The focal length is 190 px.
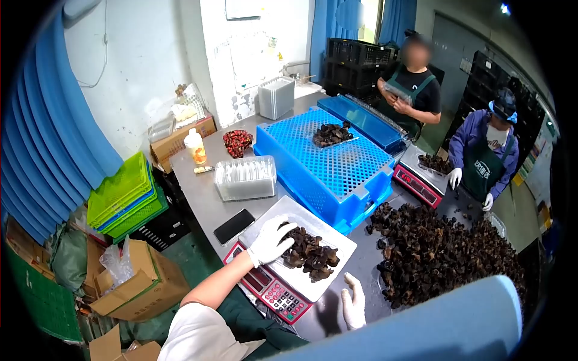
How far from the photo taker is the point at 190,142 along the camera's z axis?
778mm

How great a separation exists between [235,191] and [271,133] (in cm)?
28.7

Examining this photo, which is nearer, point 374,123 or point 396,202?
point 396,202

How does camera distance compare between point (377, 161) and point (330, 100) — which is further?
point (330, 100)

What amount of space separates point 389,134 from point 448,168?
38.6 centimetres

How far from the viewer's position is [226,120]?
3.508ft

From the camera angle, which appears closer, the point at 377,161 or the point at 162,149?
the point at 377,161

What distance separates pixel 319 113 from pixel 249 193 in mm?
520

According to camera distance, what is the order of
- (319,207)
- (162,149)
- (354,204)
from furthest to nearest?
(162,149) → (319,207) → (354,204)

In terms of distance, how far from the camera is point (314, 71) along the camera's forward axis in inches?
65.33

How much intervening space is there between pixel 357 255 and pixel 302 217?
257 mm

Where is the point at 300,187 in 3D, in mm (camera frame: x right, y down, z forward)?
(71, 15, 694)

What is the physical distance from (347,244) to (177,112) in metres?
1.185

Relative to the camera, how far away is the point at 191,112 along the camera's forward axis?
3.421 feet

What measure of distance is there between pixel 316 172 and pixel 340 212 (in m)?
0.153

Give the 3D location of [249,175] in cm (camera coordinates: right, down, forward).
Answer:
(-12.5, -3.1, 69.6)

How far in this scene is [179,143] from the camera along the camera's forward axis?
1007 mm

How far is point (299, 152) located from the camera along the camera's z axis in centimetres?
68.2

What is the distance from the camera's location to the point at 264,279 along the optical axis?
1.598ft

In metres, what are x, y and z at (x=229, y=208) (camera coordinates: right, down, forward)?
(-0.211, 0.103, 0.718)

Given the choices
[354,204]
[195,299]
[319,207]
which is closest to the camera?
[195,299]

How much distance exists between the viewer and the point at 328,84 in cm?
148.6

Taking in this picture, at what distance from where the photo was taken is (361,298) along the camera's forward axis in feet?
1.113
